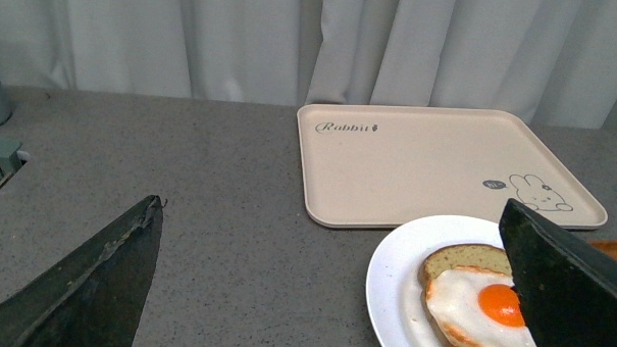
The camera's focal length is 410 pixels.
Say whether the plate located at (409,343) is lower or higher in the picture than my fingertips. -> lower
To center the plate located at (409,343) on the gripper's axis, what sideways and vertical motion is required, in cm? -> right by 9.0 centimeters and down by 25.5 centimeters
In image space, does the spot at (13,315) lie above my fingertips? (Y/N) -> N
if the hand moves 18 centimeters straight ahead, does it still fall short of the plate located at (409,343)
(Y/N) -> N
